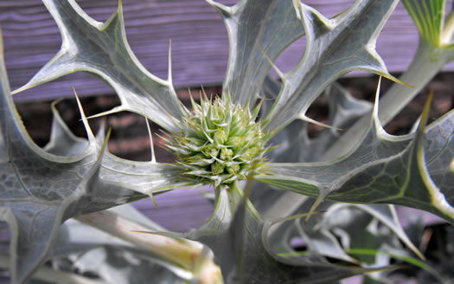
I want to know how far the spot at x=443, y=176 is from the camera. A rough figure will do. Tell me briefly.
The camera is separated from the spot at x=443, y=176 by 8 cm.
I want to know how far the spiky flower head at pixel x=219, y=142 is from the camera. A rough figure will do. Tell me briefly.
The camera is separated from the spiky flower head at pixel x=219, y=142 by 10 cm.
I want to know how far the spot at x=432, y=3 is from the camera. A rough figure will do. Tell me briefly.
The camera is separated from the spot at x=432, y=3 by 10 cm.
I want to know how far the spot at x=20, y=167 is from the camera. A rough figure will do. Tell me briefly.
The camera is separated from the spot at x=20, y=167 by 8 cm.
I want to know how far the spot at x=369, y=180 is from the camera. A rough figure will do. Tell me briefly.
The camera is separated from the spot at x=369, y=180 by 8 cm.
